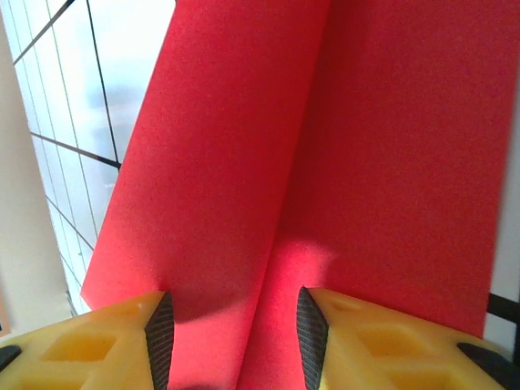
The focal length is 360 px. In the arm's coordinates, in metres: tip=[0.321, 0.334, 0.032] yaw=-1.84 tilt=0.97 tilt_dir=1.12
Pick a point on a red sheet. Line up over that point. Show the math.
Red sheet: pixel (188, 230)
Going straight down, the gripper lands at: (236, 308)
Error right in the picture ~ -0.009 m
Error up in the picture ~ 0.021 m
Picture right, in the arm's axes = (cos(yaw), sin(yaw)) = (cos(-1.84), sin(-1.84)) = (-0.266, -0.964)
Picture up, in the arm's axes = (-sin(yaw), cos(yaw)) = (0.964, -0.266)
Move = error right * picture right + error up * picture up = -0.009 * (-0.266, -0.964) + 0.021 * (0.964, -0.266) = (0.023, 0.003) m
Target = tip + move = (0.321, 0.334) + (0.023, 0.003) = (0.344, 0.337) m
Distance to move = sqrt(0.023**2 + 0.003**2) = 0.023 m
Lined up already (within 0.02 m)? 0.023 >= 0.02, so no
